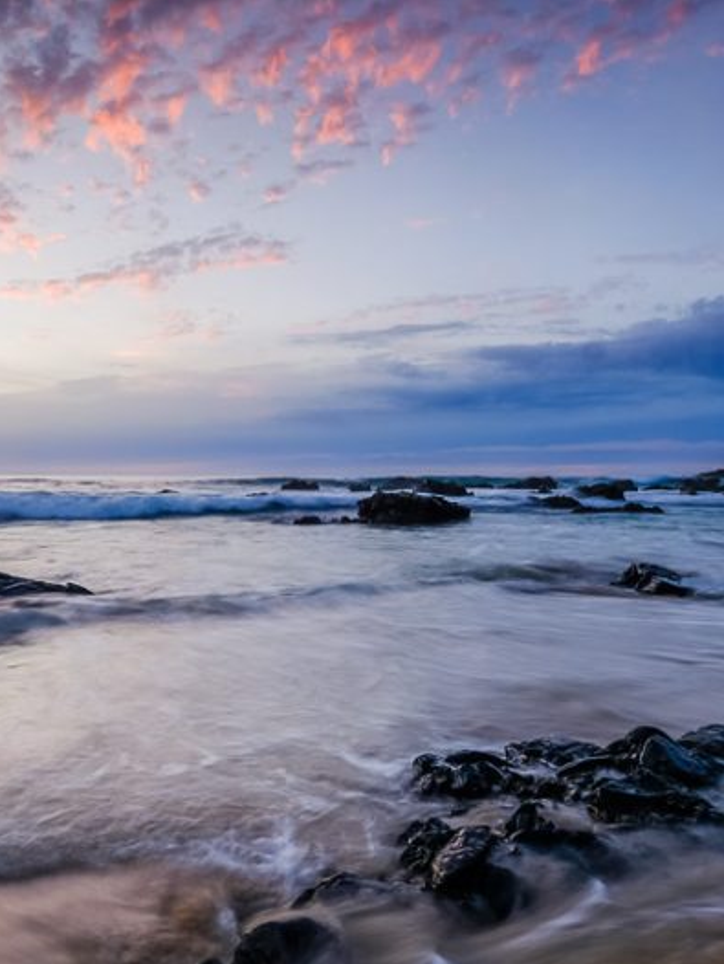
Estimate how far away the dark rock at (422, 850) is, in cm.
249.4
